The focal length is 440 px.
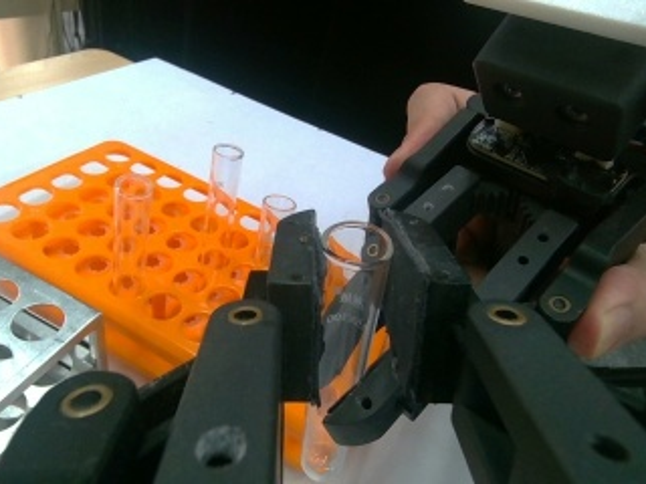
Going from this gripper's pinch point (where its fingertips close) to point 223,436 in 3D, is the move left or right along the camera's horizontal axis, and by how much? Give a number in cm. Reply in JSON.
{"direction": "left", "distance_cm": 1.7}

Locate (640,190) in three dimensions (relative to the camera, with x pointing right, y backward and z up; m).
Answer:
(0.090, -0.127, 0.015)

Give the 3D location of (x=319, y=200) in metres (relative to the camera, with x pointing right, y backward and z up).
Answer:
(-0.003, -0.408, 0.038)

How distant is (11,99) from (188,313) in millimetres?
354

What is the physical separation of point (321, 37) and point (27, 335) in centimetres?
110.3

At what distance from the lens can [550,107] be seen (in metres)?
0.118

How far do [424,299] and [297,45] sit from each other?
1.196 metres

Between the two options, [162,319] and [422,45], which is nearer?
[162,319]

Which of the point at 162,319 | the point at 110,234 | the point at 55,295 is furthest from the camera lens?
the point at 110,234

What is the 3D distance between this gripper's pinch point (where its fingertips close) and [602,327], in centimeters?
7.0

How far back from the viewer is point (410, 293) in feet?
0.263

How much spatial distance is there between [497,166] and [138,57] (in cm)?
146.3

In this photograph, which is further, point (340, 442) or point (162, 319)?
point (162, 319)

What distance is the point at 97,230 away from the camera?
0.819ft

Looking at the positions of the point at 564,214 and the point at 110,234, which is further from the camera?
the point at 110,234

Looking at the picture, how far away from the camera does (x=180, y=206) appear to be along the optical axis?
28.0cm

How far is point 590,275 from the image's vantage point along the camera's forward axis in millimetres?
119

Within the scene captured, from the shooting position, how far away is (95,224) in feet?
0.816

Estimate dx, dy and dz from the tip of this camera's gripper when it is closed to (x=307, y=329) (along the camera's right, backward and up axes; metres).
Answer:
(-0.008, 0.035, -0.009)

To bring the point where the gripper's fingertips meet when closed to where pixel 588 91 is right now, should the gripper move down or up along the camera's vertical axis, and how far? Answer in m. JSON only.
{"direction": "up", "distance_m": 0.042}

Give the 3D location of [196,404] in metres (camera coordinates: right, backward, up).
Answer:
(-0.016, -0.053, -0.020)

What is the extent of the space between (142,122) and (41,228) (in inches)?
9.17

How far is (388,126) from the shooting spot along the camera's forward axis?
112.0 centimetres

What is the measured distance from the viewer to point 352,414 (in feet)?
0.347

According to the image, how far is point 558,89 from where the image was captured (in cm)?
10.9

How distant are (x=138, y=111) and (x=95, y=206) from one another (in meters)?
0.235

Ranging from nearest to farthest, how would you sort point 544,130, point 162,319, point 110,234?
point 544,130 < point 162,319 < point 110,234
